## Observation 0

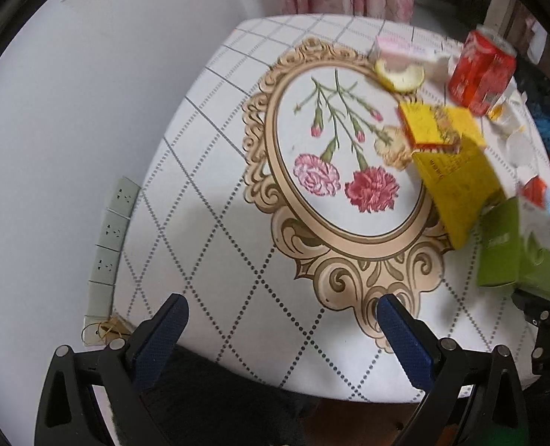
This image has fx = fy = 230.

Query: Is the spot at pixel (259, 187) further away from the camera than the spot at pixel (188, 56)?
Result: No
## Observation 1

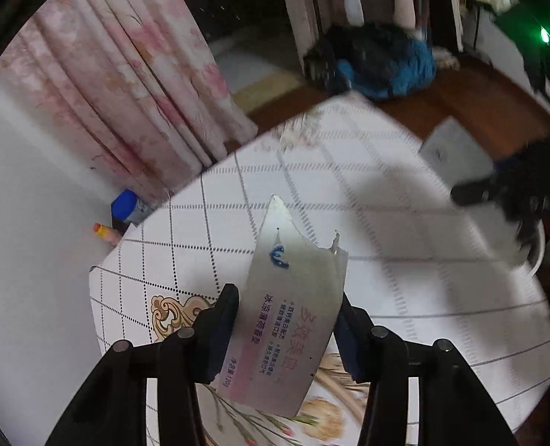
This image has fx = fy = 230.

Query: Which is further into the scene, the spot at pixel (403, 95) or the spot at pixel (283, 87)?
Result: spot at pixel (283, 87)
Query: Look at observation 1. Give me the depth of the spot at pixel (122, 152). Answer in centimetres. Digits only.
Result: 63.6
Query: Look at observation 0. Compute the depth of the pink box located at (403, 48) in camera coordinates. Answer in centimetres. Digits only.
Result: 19.0
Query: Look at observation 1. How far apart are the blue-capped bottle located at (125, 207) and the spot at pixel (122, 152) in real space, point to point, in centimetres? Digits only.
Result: 23.3
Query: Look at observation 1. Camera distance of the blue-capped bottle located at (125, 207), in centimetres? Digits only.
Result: 76.8
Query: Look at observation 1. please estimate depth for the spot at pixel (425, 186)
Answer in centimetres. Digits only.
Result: 21.4
